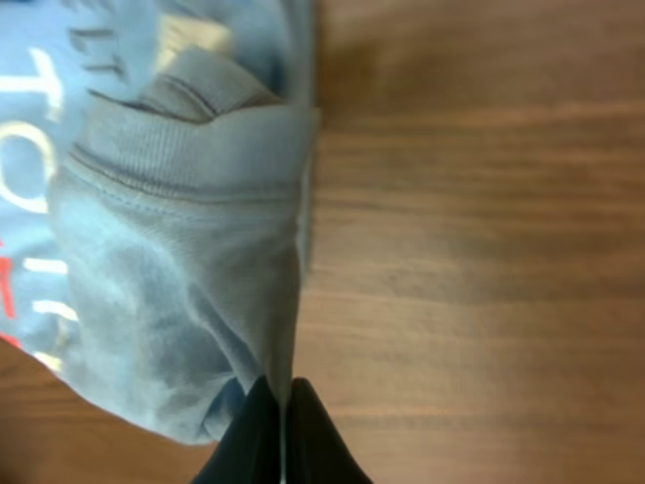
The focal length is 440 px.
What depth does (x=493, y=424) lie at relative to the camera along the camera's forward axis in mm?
249

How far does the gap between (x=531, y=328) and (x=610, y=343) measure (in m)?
0.034

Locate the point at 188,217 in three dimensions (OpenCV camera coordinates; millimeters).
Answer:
(-41, -8, 132)

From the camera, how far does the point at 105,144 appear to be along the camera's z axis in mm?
136

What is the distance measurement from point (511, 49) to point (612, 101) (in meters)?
0.041

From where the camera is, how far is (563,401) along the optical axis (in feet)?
0.766

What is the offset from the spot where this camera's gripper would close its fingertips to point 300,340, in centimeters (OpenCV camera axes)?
(-0.4, 2.1, 15.1)

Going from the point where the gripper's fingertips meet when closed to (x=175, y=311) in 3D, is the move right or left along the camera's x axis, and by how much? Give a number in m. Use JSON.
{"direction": "left", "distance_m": 0.039}

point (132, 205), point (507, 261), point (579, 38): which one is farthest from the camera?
point (507, 261)

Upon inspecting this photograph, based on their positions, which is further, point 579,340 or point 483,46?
point 579,340

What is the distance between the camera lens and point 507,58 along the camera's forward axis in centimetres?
16.3

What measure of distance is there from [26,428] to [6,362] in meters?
0.078

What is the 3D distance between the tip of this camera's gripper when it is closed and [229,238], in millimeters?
57

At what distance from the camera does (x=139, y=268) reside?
0.138 metres

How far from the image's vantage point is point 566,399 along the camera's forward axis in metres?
0.233

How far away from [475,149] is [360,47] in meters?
0.061

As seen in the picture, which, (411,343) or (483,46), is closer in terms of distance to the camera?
(483,46)

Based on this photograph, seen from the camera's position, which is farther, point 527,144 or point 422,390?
point 422,390

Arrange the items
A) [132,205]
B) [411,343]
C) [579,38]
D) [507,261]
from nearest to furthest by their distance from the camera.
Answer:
[132,205] < [579,38] < [507,261] < [411,343]

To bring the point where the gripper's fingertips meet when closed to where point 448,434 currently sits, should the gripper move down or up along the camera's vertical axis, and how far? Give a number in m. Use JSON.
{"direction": "down", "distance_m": 0.077}

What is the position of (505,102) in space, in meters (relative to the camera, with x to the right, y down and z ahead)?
(0.069, -0.053, 0.171)

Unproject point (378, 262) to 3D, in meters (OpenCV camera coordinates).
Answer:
(0.026, 0.010, 0.212)

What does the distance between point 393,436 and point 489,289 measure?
11.7 cm

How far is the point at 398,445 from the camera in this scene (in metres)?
0.271

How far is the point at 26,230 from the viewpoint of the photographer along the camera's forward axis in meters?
0.180

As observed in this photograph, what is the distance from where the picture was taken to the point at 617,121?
0.552ft

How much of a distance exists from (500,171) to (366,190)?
5.4 cm
